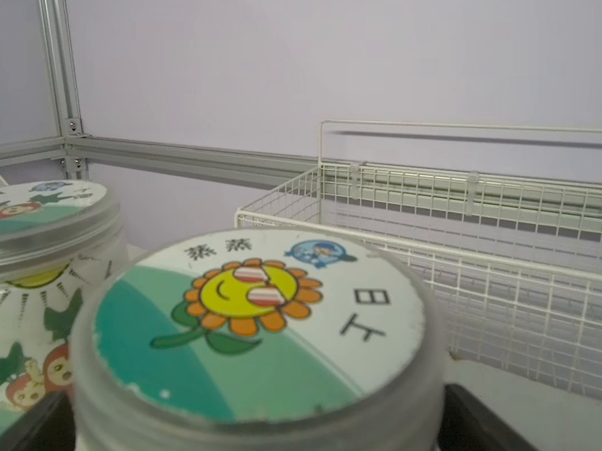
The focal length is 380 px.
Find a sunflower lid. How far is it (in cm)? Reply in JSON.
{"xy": [254, 324], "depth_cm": 8.1}
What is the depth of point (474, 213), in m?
0.334
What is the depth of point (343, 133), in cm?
40.1
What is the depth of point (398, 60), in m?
0.355
